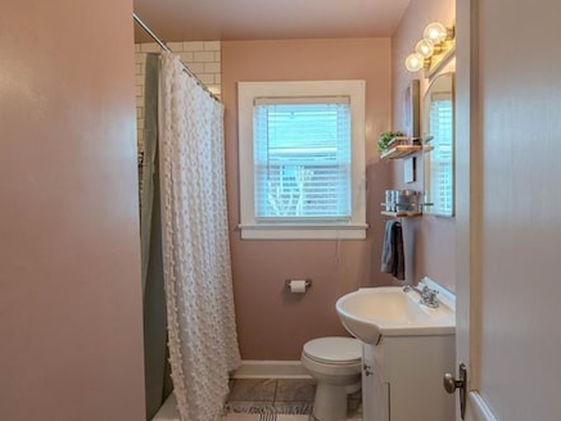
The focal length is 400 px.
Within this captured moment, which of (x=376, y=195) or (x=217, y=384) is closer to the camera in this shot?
(x=217, y=384)

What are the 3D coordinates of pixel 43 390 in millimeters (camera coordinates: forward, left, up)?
(807, 476, -363)

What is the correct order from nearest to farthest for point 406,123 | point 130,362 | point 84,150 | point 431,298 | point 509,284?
point 509,284, point 84,150, point 130,362, point 431,298, point 406,123

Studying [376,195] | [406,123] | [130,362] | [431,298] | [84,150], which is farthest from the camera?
[376,195]

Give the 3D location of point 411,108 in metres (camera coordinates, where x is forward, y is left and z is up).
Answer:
(2.17, -0.72, 0.56)

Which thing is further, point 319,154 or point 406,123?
point 319,154

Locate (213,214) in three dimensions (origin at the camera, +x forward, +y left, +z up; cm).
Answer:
(248, 41, -3)

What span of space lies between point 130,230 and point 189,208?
85 cm

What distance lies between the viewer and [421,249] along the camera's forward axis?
7.20 feet

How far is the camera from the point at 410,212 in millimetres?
2191

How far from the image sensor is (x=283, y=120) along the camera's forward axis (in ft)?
9.56

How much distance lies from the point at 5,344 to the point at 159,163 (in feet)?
4.19

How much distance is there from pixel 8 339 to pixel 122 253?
1.41ft

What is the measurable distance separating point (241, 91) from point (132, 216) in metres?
1.93

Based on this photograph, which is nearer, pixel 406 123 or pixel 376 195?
pixel 406 123

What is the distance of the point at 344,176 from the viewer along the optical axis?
2884 millimetres

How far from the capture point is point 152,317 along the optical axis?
6.60ft

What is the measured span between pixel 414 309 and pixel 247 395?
4.82ft

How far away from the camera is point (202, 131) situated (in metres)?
2.31

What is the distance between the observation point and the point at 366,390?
189 cm

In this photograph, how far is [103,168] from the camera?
106cm

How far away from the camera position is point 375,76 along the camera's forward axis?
285cm

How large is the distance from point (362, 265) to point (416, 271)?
2.08 feet
